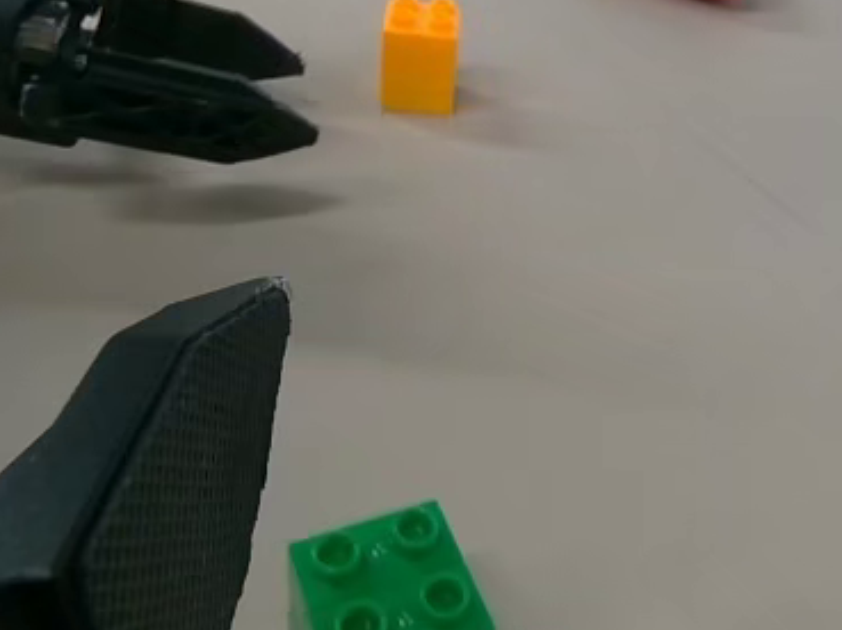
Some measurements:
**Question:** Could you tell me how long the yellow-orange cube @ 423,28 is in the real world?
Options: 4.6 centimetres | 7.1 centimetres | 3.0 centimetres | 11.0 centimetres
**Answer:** 4.6 centimetres

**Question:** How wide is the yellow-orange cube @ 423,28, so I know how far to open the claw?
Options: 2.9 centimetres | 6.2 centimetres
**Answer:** 2.9 centimetres

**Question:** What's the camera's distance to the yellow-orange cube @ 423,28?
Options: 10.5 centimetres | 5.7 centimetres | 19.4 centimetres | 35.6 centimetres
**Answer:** 35.6 centimetres

